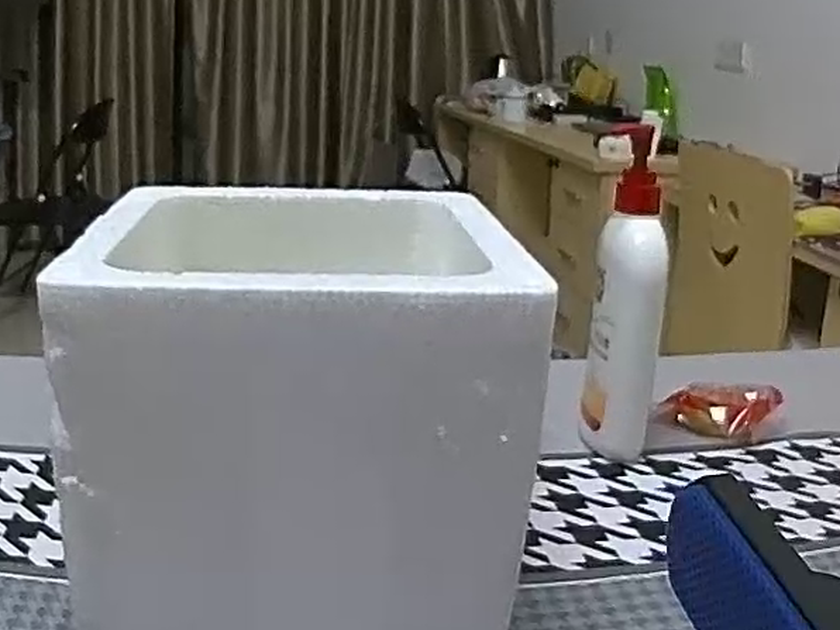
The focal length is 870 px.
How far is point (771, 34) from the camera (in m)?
2.043
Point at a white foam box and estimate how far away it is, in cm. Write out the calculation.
Pixel: (295, 426)
Edge pixels: (51, 431), (541, 431)
Span in the image = 541 - 51 = 490 px
True span ~ 16.8 cm
Distance from the camera = focal length * true span / span in the image = 870 * 16.8 / 490 = 29.8 cm
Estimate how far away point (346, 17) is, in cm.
385.1
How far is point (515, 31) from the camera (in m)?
3.888
